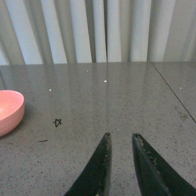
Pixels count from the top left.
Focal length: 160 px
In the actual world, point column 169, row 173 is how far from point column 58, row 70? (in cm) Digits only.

62.1

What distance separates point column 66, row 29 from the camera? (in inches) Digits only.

26.2

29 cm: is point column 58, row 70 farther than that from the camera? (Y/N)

Y

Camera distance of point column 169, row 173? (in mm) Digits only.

65

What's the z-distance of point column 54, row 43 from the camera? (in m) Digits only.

0.676

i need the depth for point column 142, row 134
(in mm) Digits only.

325

